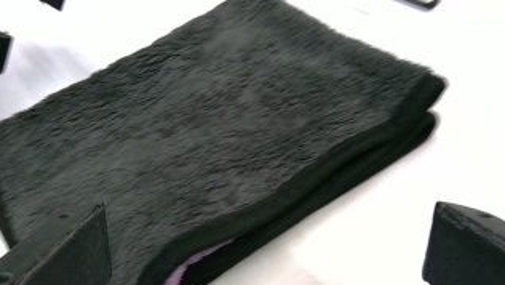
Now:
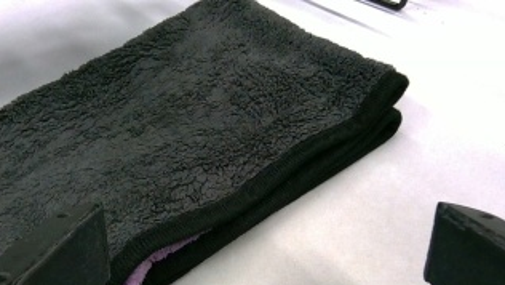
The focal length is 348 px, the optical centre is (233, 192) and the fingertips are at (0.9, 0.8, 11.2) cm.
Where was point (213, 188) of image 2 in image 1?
[247, 191]
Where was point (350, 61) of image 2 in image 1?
[385, 63]
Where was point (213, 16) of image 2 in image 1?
[242, 15]
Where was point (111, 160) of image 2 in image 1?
[142, 161]
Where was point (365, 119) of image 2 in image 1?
[402, 122]
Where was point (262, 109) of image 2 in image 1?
[295, 111]
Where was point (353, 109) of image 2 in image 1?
[390, 111]
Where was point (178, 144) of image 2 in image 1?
[210, 146]
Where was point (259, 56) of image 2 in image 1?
[290, 57]
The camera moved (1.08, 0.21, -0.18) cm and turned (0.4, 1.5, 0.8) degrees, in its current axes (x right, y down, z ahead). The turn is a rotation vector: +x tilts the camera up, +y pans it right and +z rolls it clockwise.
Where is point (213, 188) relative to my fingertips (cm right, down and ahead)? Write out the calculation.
Same point in image 1: (247, 191)
Lens distortion: small
Without the rotation = (247, 191) rotated by (-0.4, -1.5, -0.8) degrees = (238, 193)
Parallax in x = 238 - 213 = 25 px
Pixels from centre = 238 - 233 = 5 px
Depth = (focal length * move right - pixels from centre * move ahead) / parallax = (348 * 1.08 - 5 * (-0.18)) / 25 = (375.84 - (-0.9)) / 25 = 376.74 / 25 = 15.1 cm
Right of the camera = (x - centre x) * depth / focal length = (213 - 233) * 15.1 / 348 = -0.9 cm
Down from the camera = (y - centre y) * depth / focal length = (188 - 192) * 15.1 / 348 = -0.2 cm
Offset = (right, down, depth) - fingertips = (-0.9, -0.2, 15.1) - (0.9, 0.8, 11.2) = (-1.8, -1.0, 3.9) cm
Between the fingers? no
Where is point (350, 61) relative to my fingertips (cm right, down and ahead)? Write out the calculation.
Same point in image 1: (385, 63)
Lens distortion: small
Without the rotation = (385, 63) rotated by (-0.4, -1.5, -0.8) degrees = (372, 65)
Parallax in x = 372 - 350 = 22 px
Pixels from centre = 372 - 233 = 139 px
Depth = (focal length * move right - pixels from centre * move ahead) / parallax = (348 * 1.08 - 139 * (-0.18)) / 22 = (375.84 - (-25.02)) / 22 = 400.86 / 22 = 18.2 cm
Right of the camera = (x - centre x) * depth / focal length = (350 - 233) * 18.2 / 348 = 6.1 cm
Down from the camera = (y - centre y) * depth / focal length = (61 - 192) * 18.2 / 348 = -6.9 cm
Offset = (right, down, depth) - fingertips = (6.1, -6.9, 18.2) - (0.9, 0.8, 11.2) = (5.2, -7.7, 7.0) cm
Between the fingers? no
